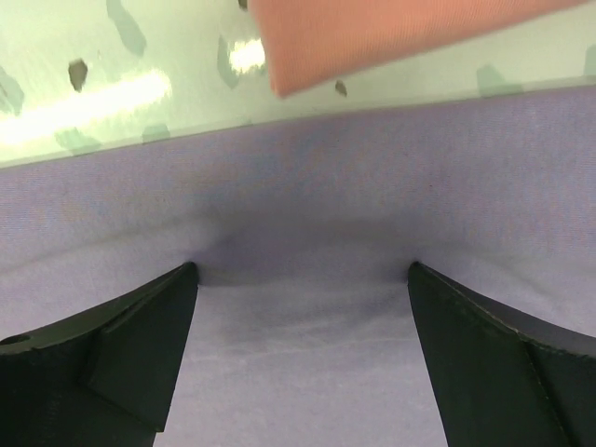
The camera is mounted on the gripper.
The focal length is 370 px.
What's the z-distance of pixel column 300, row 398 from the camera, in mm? 182 mm.
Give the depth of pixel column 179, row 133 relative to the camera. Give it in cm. 12.9 cm.
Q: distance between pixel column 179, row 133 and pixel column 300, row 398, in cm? 13.6 cm.
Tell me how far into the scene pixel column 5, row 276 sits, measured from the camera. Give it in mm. 154 mm.
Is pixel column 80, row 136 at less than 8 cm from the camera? No.
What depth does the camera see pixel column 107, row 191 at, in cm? 13.8 cm.
